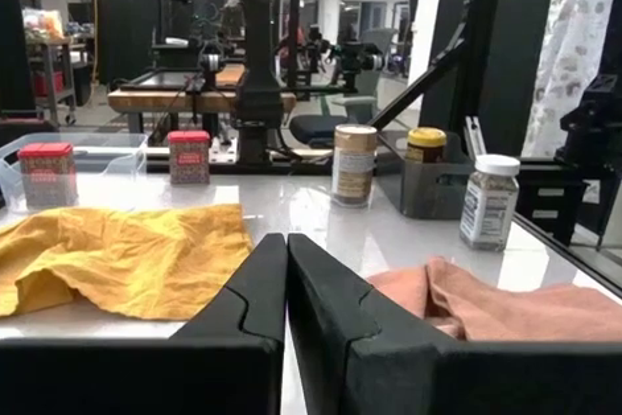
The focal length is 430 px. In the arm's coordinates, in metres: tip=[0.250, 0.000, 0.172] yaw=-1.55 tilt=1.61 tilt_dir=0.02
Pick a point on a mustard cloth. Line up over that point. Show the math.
Mustard cloth: at (148, 262)
Going straight down, the gripper lands: below the picture
Offset right in the picture ≈ -0.121 m
Offset up in the picture ≈ 0.308 m
Picture right, in the arm's axes = (cos(yaw), sin(yaw)) = (cos(-1.55), sin(-1.55)) = (0.021, -1.000)
Picture up, in the arm's axes = (-sin(yaw), cos(yaw)) = (1.000, 0.021)
Move = offset right × picture right + offset up × picture up = -0.121 × (0.021, -1.000) + 0.308 × (1.000, 0.021) = (0.305, 0.127) m
New position = tip + move = (0.250, 0.000) + (0.305, 0.127) = (0.555, 0.127) m
Length of the move = √(0.305² + 0.127²) = 0.330 m
Lined up before the move (within 0.02 m)? 0.330 ≥ 0.02, so no
